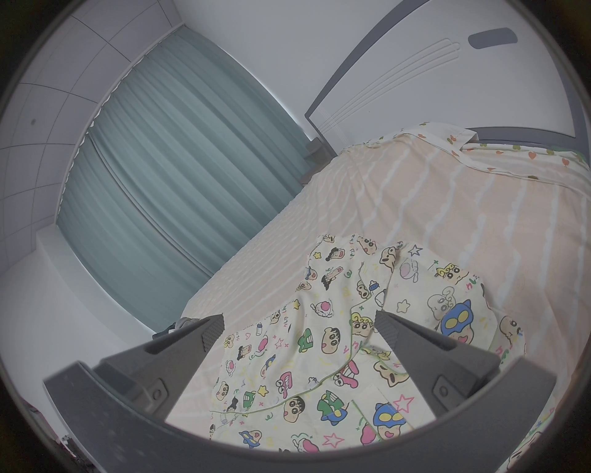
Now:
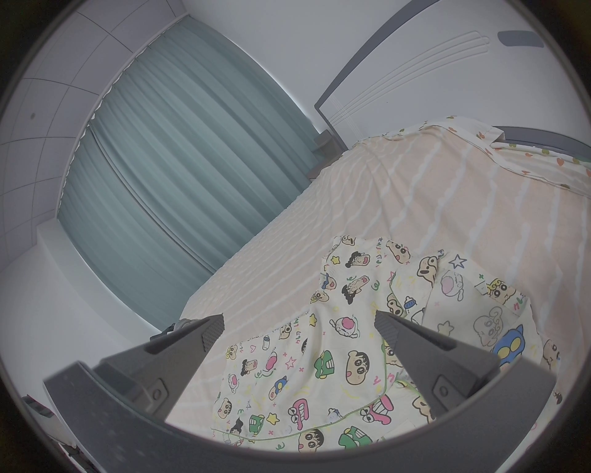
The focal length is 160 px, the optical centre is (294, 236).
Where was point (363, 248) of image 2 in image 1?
[340, 244]
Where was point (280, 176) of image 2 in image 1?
[274, 182]
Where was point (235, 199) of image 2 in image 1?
[231, 204]
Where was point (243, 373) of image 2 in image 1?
[239, 358]
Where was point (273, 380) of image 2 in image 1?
[264, 359]
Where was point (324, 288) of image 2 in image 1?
[307, 279]
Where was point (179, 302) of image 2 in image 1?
[177, 306]
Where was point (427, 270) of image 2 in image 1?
[387, 258]
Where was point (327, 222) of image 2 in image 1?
[314, 224]
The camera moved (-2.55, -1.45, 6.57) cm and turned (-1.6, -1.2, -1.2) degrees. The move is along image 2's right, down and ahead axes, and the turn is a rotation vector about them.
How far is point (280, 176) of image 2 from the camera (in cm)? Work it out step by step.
Same point in image 1: (274, 182)
Lens distortion: small
Without the rotation = (274, 182) rotated by (1.6, 1.2, 1.2) degrees = (278, 177)
Parallax in x = 278 - 280 = -2 px, too small to triangulate
Depth by eye ≈ 142.8 cm
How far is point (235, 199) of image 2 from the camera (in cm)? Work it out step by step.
Same point in image 1: (231, 204)
Lens distortion: small
Without the rotation = (231, 204) rotated by (1.6, 1.2, 1.2) degrees = (235, 198)
Parallax in y = 198 - 199 = -1 px, too small to triangulate
Depth by eye ≈ 141.2 cm
